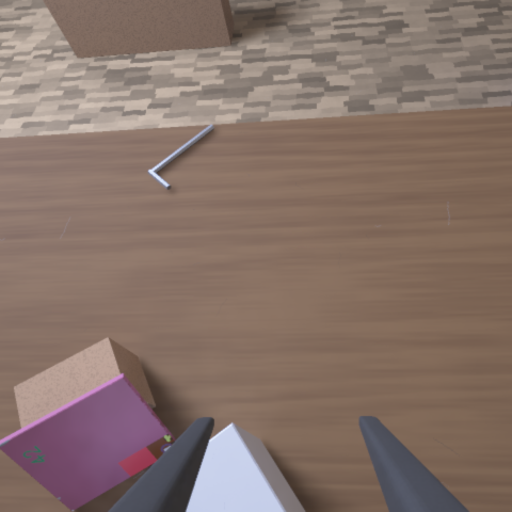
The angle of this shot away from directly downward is 31°.
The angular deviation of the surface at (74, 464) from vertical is 33°.
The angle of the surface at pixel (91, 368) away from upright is 90°.
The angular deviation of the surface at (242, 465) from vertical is 90°.
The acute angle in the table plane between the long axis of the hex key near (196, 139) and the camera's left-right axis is 44°.
